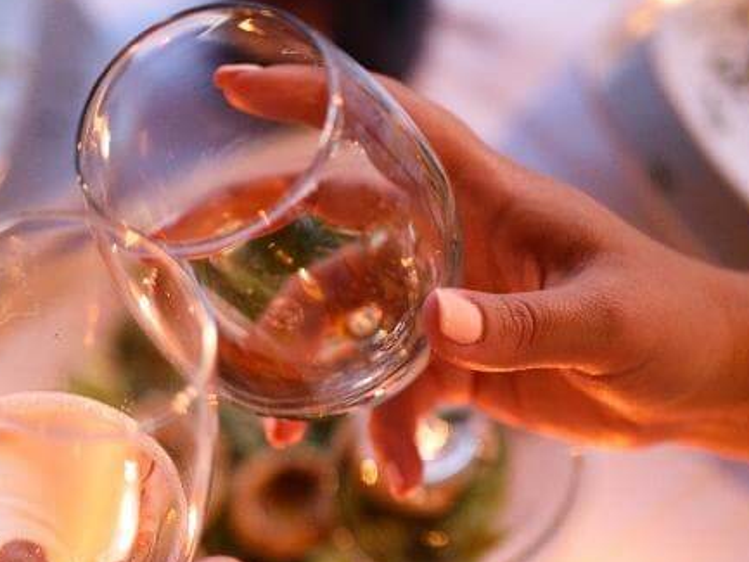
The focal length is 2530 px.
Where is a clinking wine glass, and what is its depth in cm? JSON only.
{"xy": [33, 488], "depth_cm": 55.9}
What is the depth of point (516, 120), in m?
0.88
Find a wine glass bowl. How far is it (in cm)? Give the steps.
Location: (277, 201)
Endpoints: (149, 30), (403, 384)
Size in the image = √((403 − 149)² + (384 − 30)²) = 436 px
Physical size ≈ 10.2 cm
Depth = focal length × physical size ÷ size in the image = 2530 × 10.2 ÷ 436 = 59.2 cm
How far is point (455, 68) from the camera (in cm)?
89.4
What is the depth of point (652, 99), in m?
0.83
